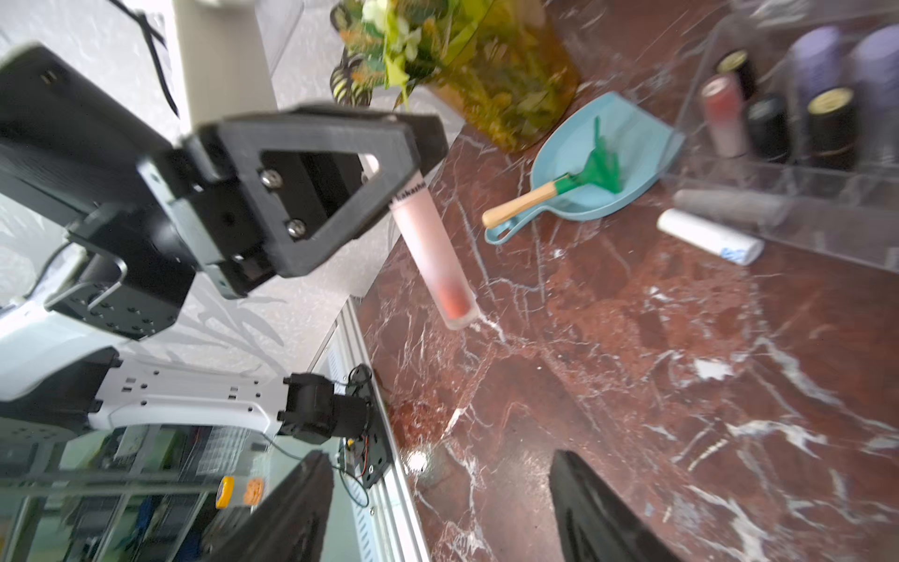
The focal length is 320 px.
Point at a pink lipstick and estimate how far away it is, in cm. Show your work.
Position in the image: (432, 248)
Edges: (414, 261), (452, 245)
Apparent size = √((452 - 414)² + (261 - 245)²) = 41 px
Actual size ≈ 1.8 cm
Depth = focal length · actual size / apparent size = 320 · 1.8 / 41 = 14.0 cm
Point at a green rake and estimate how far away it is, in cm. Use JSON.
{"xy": [592, 171], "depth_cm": 34.9}
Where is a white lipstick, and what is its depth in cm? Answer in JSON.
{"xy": [707, 235], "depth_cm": 24.4}
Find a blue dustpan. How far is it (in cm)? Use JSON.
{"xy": [632, 141], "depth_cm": 33.6}
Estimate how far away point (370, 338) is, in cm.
64.2
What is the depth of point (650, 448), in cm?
24.4
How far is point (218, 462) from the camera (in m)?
0.855
